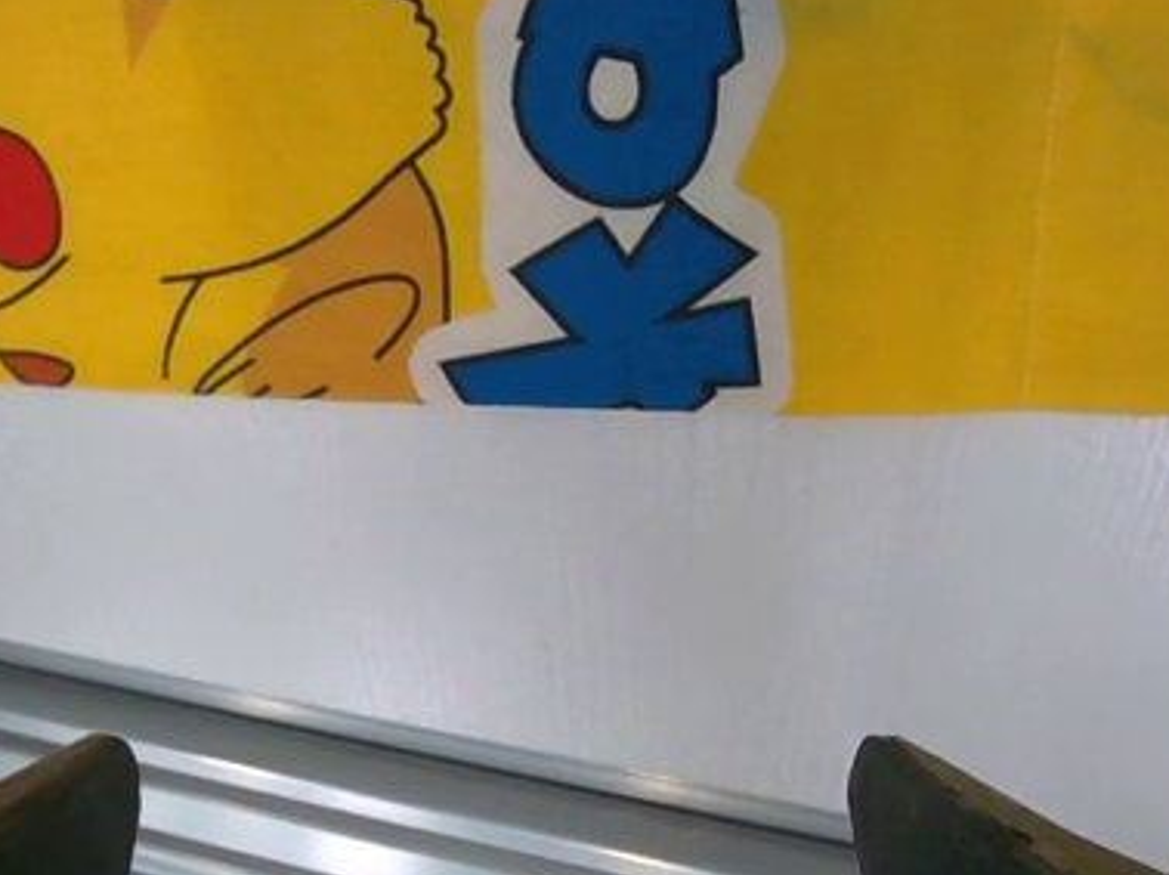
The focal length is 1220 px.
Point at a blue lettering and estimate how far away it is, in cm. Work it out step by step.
Position in the image: (666, 23)
Edge pixels: (518, 80), (718, 93)
Apparent size = √((718 - 518)² + (93 - 80)²) = 200 px
True size ≈ 4.0 cm
Distance = focal length · true size / apparent size = 1220 · 4.0 / 200 = 24.4 cm
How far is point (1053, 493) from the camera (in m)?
0.251
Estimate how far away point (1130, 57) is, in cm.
20.6
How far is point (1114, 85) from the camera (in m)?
0.208
